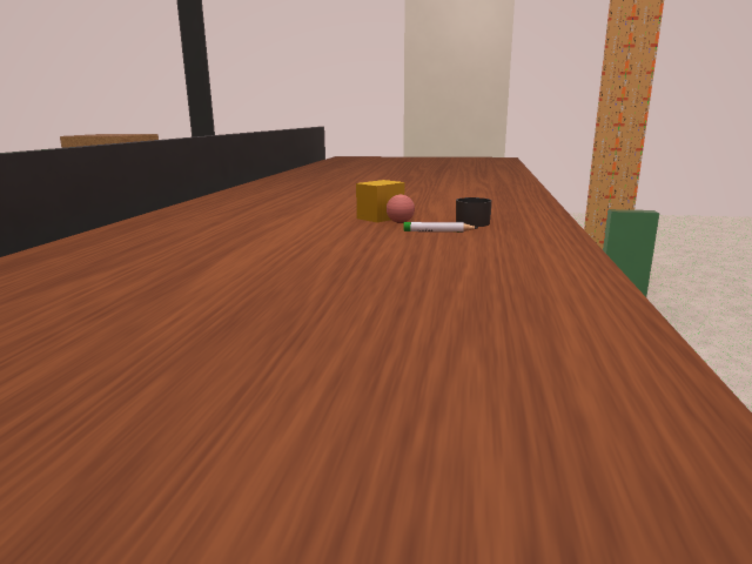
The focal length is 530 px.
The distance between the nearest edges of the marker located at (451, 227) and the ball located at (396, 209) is 3.3 cm.
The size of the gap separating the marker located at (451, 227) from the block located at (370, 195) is 6.5 cm.
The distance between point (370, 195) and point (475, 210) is 14.9 cm.
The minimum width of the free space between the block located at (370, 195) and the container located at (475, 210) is 8.2 cm.
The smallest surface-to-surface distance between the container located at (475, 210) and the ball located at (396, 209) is 5.7 cm.
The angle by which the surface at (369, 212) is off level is 90 deg.
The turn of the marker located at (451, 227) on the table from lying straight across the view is 6 deg.
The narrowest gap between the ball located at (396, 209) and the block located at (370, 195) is 0.5 cm.
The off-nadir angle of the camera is 72 deg.
